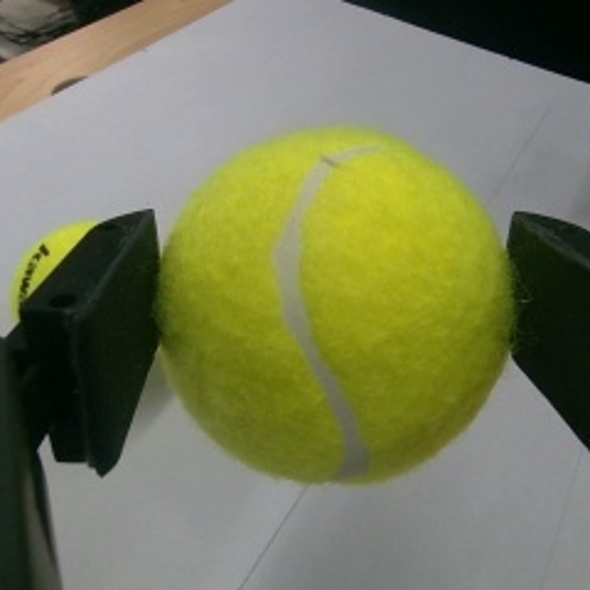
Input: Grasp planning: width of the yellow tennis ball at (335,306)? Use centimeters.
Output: approx. 6.6 cm
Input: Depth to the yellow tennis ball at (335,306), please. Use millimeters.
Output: approx. 85 mm
